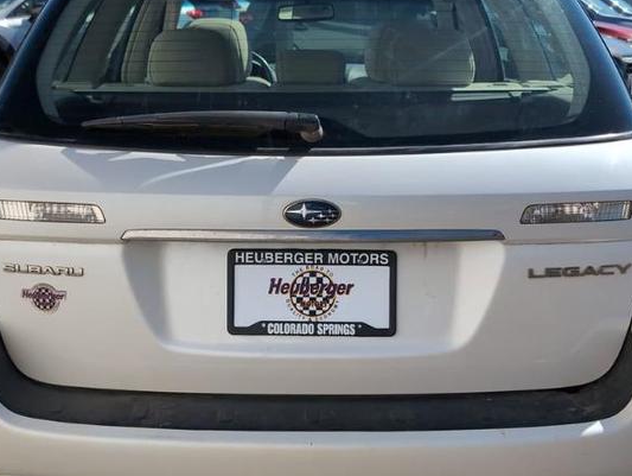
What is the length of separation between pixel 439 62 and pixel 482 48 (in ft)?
0.61

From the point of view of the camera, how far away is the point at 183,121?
2292 mm

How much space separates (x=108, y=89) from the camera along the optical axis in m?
2.54

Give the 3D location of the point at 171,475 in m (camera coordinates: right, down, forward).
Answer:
(-0.34, 0.56, 2.25)

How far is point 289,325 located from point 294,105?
0.55 m

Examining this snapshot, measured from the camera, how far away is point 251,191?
2210mm

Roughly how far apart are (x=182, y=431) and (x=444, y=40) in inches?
50.6

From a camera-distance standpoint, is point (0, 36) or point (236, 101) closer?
point (236, 101)

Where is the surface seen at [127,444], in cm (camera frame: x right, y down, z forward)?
(-44, 49, 223)

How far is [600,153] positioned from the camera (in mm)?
2340

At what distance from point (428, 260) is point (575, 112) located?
0.57 metres

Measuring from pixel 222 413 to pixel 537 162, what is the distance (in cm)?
96

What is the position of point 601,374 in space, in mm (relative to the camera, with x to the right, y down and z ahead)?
(710, 339, 2389)

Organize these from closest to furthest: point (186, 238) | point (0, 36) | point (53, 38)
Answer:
point (186, 238) < point (53, 38) < point (0, 36)

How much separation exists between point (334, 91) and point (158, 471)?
104 cm

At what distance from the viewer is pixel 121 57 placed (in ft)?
9.47

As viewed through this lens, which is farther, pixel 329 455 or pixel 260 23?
pixel 260 23

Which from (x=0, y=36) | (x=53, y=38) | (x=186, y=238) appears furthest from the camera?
(x=0, y=36)

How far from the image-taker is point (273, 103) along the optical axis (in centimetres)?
241

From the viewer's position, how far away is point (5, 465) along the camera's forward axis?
2308mm

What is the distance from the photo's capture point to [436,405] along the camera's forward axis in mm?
2329

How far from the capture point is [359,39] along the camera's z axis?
9.03 ft
